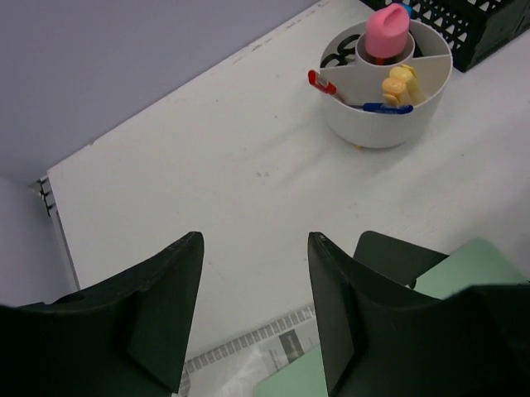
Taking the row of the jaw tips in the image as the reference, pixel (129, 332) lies below it.
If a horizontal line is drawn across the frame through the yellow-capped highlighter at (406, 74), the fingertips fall below it.
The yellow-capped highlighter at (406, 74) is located 26.0 cm from the end effector's fingertips.
